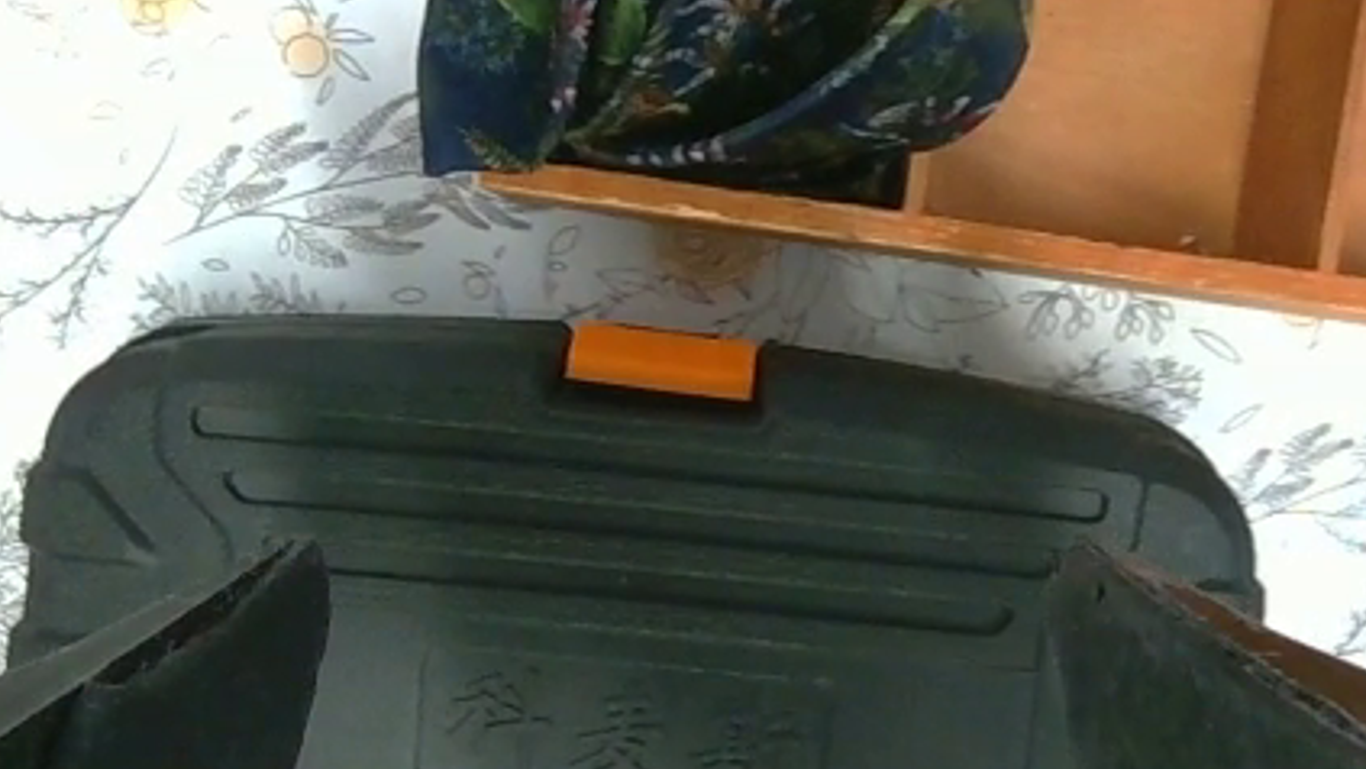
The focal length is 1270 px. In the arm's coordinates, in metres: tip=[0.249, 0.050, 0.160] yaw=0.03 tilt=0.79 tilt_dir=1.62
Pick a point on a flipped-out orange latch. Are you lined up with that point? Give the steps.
Flipped-out orange latch: at (608, 357)
Where the gripper would land, going straight down: (701, 469)
Offset right in the picture ≈ -0.017 m
Offset up in the picture ≈ 0.021 m
Picture right, in the arm's axes = (cos(yaw), sin(yaw)) = (cos(0.03), sin(0.03)) = (1.000, 0.030)
Picture up, in the arm's axes = (-sin(yaw), cos(yaw)) = (-0.030, 1.000)
Move = offset right × picture right + offset up × picture up = -0.017 × (1.000, 0.030) + 0.021 × (-0.030, 1.000) = (-0.018, 0.020) m
Target = tip + move = (0.249, 0.050) + (-0.018, 0.020) = (0.231, 0.070) m
Length of the move = √((-0.018)² + 0.020²) = 0.027 m
Lined up (within 0.02 m)? 0.027 ≥ 0.02, so no
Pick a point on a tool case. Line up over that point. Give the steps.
Tool case: at (683, 760)
Where the gripper would land, going straight down: (701, 469)
Offset right in the picture ≈ -0.004 m
Offset up in the picture ≈ -0.057 m
Picture right, in the arm's axes = (cos(yaw), sin(yaw)) = (cos(0.03), sin(0.03)) = (1.000, 0.030)
Picture up, in the arm's axes = (-sin(yaw), cos(yaw)) = (-0.030, 1.000)
Move = offset right × picture right + offset up × picture up = -0.004 × (1.000, 0.030) + (-0.057) × (-0.030, 1.000) = (-0.002, -0.057) m
Target = tip + move = (0.249, 0.050) + (-0.002, -0.057) = (0.247, -0.007) m
Length of the move = √((-0.002)² + (-0.057)²) = 0.057 m
Lined up before moving (within 0.02 m)? 0.057 ≥ 0.02, so no
